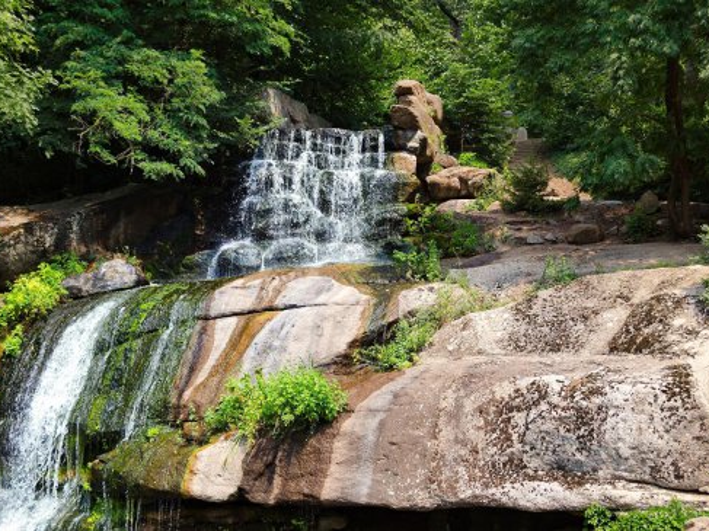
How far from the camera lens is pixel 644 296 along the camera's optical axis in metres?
8.18

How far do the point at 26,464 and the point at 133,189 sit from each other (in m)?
7.65

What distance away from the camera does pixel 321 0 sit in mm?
20316

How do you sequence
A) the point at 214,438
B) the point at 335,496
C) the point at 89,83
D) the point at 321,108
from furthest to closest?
the point at 321,108 > the point at 89,83 > the point at 214,438 > the point at 335,496

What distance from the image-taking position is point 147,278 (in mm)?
13988

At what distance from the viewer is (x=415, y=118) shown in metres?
17.1

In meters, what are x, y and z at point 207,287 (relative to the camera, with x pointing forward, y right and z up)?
(11.07, -2.40, -0.36)

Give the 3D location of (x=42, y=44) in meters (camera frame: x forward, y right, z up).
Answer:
(14.13, -6.46, 4.59)

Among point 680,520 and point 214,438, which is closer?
point 680,520

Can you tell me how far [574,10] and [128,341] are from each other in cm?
967

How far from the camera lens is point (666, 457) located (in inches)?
230

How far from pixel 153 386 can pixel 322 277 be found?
9.89 ft

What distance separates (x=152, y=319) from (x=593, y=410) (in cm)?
694

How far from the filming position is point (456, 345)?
8.69 metres

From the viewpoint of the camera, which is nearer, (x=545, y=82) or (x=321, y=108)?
(x=545, y=82)

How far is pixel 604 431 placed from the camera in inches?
243

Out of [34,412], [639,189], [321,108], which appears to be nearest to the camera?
[34,412]

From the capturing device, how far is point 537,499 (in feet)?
19.9

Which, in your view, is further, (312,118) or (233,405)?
(312,118)

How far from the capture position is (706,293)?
7346 millimetres

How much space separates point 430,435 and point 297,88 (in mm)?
15927

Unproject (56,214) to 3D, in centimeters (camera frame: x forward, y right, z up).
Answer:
(1422, -623, 106)

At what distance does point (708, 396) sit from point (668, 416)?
417mm
